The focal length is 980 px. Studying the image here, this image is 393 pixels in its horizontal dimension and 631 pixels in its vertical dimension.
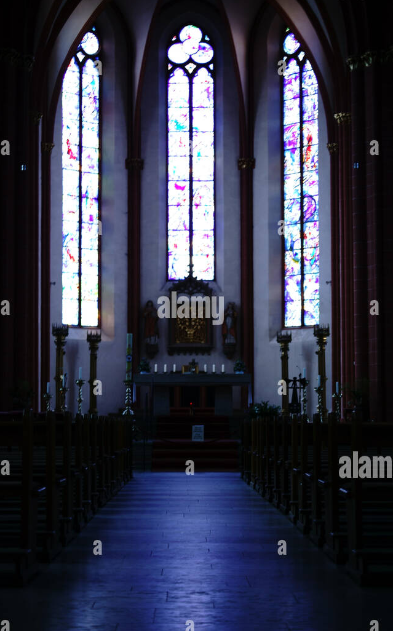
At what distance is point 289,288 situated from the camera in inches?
1233

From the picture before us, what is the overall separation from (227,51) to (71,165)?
6.50 meters

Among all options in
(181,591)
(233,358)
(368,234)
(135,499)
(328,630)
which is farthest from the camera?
(233,358)

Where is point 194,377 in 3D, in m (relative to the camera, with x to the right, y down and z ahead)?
(-0.05, 1.68, 26.64)

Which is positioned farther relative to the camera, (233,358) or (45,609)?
(233,358)

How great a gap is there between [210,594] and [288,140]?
26877mm

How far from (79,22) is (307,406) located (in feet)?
43.8

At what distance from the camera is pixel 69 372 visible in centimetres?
2946

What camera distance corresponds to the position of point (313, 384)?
29.5 metres

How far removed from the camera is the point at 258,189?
3184 centimetres

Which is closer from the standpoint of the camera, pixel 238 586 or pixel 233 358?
pixel 238 586

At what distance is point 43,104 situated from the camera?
1138 inches

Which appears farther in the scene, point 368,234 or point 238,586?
point 368,234

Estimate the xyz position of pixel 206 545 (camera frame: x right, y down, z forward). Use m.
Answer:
(0.09, 1.91, 8.09)

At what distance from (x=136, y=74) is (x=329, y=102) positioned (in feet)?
21.7

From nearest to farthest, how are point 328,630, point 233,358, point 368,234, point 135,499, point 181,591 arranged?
1. point 328,630
2. point 181,591
3. point 135,499
4. point 368,234
5. point 233,358

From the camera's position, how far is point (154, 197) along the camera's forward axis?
3193 cm

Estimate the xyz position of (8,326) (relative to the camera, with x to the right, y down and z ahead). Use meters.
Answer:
(-4.50, 0.27, 23.52)

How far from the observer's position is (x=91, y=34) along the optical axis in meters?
31.7

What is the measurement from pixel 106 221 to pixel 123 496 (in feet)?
62.4

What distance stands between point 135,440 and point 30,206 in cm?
665

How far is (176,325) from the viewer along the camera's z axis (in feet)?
103

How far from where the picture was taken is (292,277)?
1230 inches
